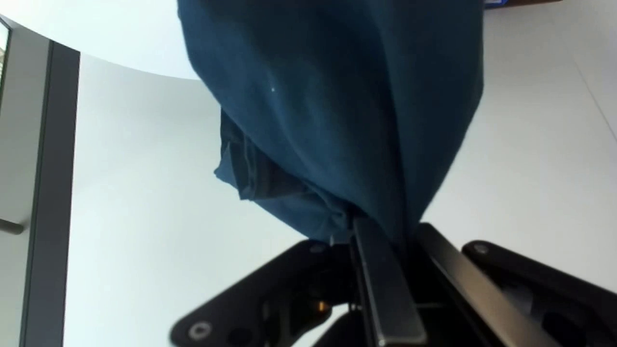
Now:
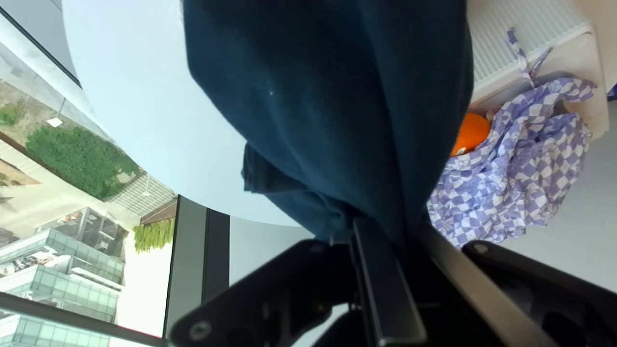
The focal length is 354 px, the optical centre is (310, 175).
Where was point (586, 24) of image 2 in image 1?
out of view
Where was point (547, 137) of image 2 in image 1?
out of view
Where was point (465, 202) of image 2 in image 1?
out of view
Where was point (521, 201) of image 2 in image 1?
out of view
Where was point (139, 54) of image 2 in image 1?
out of view
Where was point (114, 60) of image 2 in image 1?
out of view
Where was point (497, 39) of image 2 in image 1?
out of view
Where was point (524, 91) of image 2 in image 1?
out of view
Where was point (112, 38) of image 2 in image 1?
out of view
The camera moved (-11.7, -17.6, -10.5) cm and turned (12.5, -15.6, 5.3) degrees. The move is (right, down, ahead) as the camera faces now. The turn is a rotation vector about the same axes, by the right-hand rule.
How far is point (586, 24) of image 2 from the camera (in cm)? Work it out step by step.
Same point in image 1: out of view, so can't triangulate
Depth ≈ 40.1 cm
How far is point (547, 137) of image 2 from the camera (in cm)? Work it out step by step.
Same point in image 1: out of view, so can't triangulate
Depth ≈ 48.0 cm
